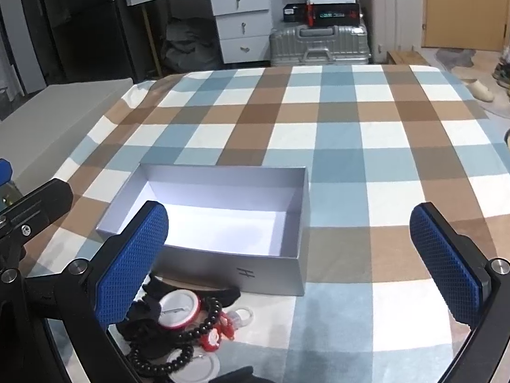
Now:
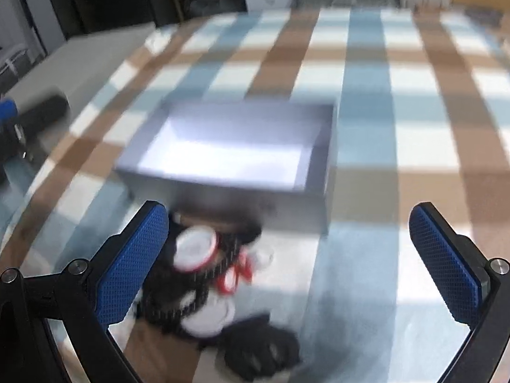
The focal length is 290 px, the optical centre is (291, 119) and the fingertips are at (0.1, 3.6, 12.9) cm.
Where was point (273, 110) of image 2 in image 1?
[247, 174]
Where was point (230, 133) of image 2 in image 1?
[207, 197]
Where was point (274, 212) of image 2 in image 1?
[252, 277]
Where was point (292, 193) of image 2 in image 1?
[268, 257]
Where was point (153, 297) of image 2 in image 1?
[140, 353]
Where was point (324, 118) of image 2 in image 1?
[297, 182]
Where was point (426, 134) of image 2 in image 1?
[397, 189]
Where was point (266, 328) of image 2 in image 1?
[250, 380]
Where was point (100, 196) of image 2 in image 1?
[82, 253]
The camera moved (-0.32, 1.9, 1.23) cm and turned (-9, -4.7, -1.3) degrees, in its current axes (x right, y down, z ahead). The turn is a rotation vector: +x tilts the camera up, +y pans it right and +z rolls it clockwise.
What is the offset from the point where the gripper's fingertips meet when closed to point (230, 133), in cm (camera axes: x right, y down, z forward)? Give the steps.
Match in image 1: (207, 197)
Lens distortion: too large to triangulate
Depth ≈ 29.4 cm
Right of the camera = (x - centre x) × depth / focal length = (230 - 291) × 29.4 / 290 = -6.2 cm
Down from the camera = (y - centre y) × depth / focal length = (133 - 119) × 29.4 / 290 = 1.4 cm
From the fingertips = (right, down, depth) - fingertips = (-6.2, 1.4, 29.4) - (0.1, 3.6, 12.9) = (-6.3, -2.2, 16.5) cm
Between the fingers? no
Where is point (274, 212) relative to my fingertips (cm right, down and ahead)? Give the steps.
Match in image 1: (252, 277)
Lens distortion: too large to triangulate
Depth ≈ 20.3 cm
Right of the camera ≈ -1.2 cm
Down from the camera ≈ 6.8 cm
From the fingertips = (right, down, depth) - fingertips = (-1.2, 6.8, 20.3) - (0.1, 3.6, 12.9) = (-1.3, 3.2, 7.4) cm
Between the fingers? no
